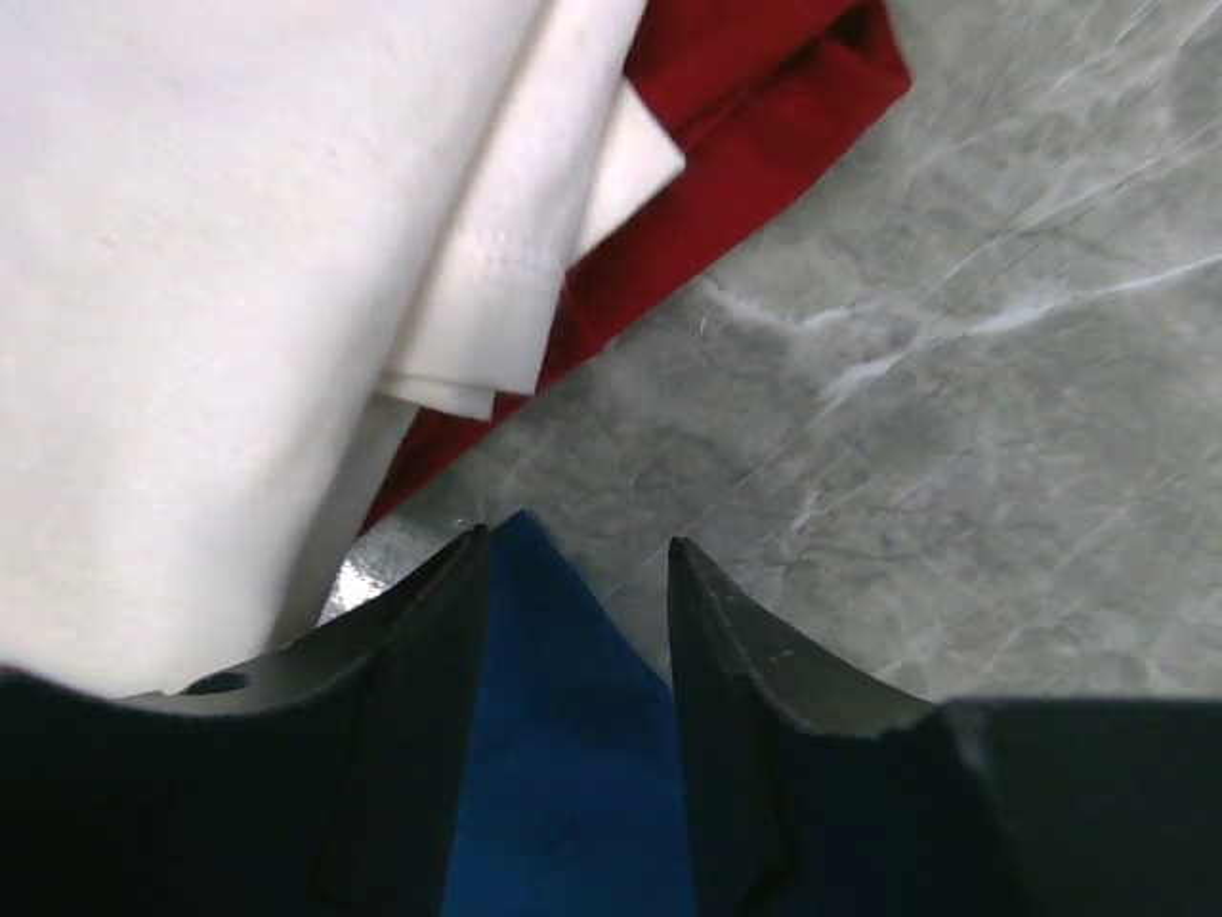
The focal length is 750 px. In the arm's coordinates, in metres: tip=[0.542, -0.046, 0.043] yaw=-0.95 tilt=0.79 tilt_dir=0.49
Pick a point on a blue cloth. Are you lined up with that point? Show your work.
Blue cloth: pixel (569, 816)
Going straight down, the gripper lands at: (570, 530)
Error right in the picture ≈ 0.001 m
Error up in the picture ≈ -0.069 m
Picture right, in the arm's axes = (cos(yaw), sin(yaw)) = (cos(-0.95), sin(-0.95)) = (0.582, -0.813)
Picture up, in the arm's axes = (-sin(yaw), cos(yaw)) = (0.813, 0.582)
Move = error right × picture right + error up × picture up = 0.001 × (0.582, -0.813) + (-0.069) × (0.813, 0.582) = (-0.056, -0.041) m
Target = tip + move = (0.542, -0.046) + (-0.056, -0.041) = (0.486, -0.087) m
Length of the move = √((-0.056)² + (-0.041)²) = 0.069 m
Lined up (within 0.02 m)? 0.069 ≥ 0.02, so no
